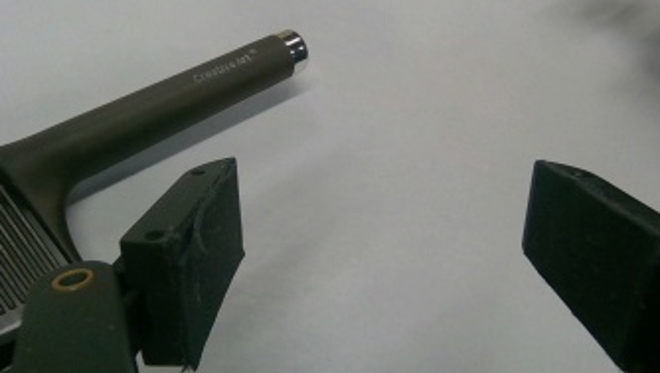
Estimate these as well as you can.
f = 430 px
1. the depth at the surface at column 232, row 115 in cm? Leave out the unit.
17.6
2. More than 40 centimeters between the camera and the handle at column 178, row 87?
Nope
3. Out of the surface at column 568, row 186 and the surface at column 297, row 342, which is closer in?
surface at column 568, row 186
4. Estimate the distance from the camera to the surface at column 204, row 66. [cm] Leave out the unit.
16.1
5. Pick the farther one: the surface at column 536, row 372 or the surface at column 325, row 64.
surface at column 325, row 64
